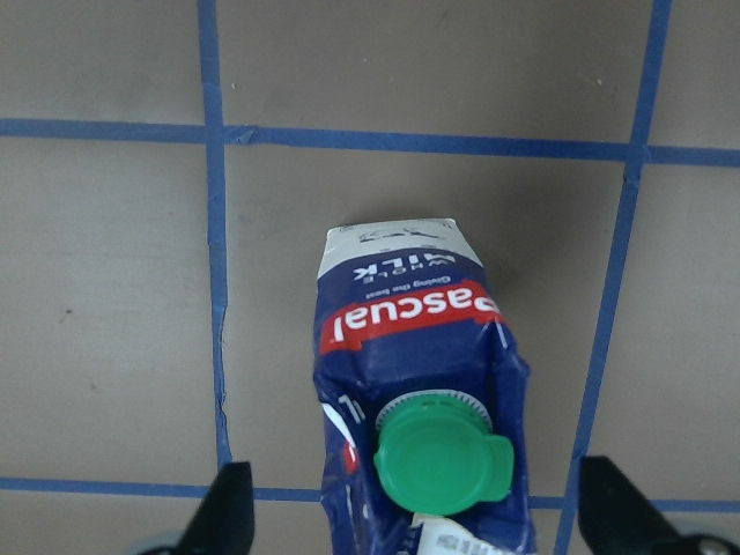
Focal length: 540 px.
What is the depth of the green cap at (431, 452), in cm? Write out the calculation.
True size ≈ 3.5 cm
Endpoints: (379, 445), (513, 465)
Size in the image = sqrt((513 - 379)^2 + (465 - 445)^2) = 135 px
Distance from the camera = focal length * true size / size in the image = 540 * 3.5 / 135 = 14.0 cm
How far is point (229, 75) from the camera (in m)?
0.290
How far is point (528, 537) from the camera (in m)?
0.138
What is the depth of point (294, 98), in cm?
29.4
